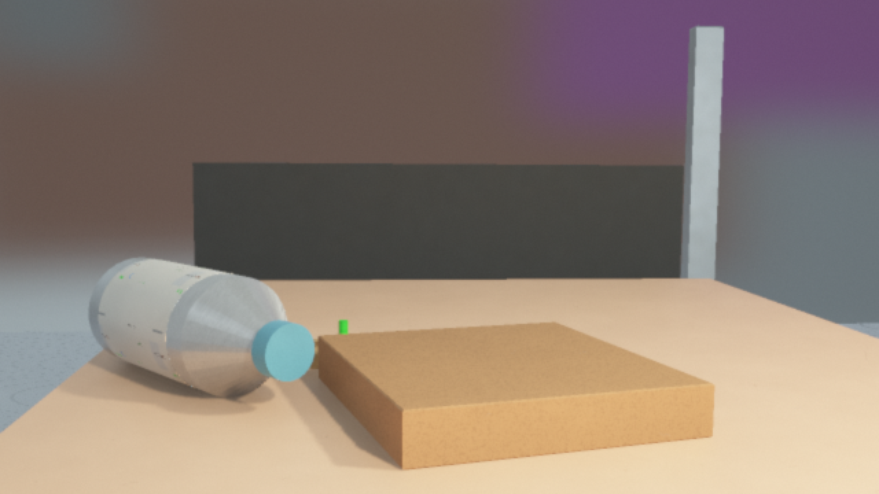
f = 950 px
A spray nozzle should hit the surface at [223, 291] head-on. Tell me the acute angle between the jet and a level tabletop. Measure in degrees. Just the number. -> 52
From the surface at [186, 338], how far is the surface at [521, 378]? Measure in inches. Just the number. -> 7.0
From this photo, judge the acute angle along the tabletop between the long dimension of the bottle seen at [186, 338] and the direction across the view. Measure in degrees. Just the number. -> 47
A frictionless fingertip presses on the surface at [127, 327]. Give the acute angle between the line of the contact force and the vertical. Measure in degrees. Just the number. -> 90
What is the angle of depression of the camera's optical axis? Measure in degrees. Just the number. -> 6
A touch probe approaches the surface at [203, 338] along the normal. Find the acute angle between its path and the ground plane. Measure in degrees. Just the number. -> 8
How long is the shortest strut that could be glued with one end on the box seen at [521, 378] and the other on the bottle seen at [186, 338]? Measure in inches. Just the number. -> 0.7
